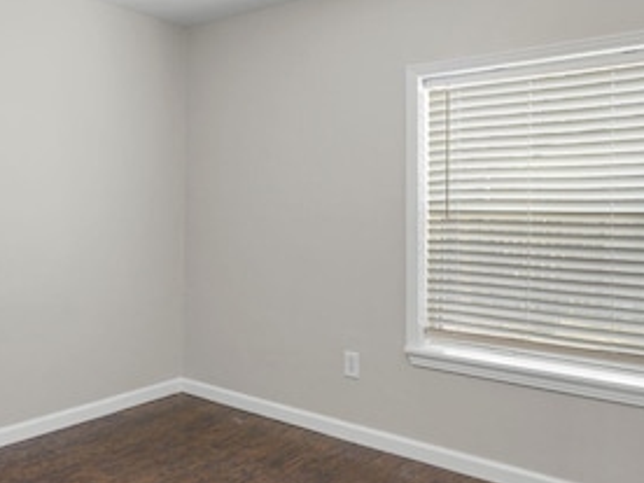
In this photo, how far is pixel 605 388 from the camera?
3146 mm

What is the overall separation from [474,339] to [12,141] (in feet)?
8.62

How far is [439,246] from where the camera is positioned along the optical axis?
142 inches

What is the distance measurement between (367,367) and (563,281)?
42.5 inches

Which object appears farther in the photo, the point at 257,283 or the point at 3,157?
the point at 257,283

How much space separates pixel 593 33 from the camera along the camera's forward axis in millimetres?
3100

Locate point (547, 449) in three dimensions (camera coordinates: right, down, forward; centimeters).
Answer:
(95, 92, 329)

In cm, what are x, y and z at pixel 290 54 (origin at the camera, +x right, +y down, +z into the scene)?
(-22, -114, 391)

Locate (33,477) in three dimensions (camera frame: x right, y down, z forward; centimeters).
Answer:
(-138, 113, 293)

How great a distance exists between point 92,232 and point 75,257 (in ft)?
0.64

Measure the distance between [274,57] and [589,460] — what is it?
8.61 ft

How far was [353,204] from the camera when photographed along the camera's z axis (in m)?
3.75

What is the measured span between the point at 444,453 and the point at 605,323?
0.99 metres

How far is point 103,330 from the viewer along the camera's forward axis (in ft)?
12.7

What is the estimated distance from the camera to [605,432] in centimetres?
317

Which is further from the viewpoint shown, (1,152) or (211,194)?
(211,194)

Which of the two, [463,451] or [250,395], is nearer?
[463,451]

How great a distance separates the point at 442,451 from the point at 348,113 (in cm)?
183

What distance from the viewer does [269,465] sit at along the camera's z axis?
11.1ft

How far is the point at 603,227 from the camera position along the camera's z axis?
3.20 meters

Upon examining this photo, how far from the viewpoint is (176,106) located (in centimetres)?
431
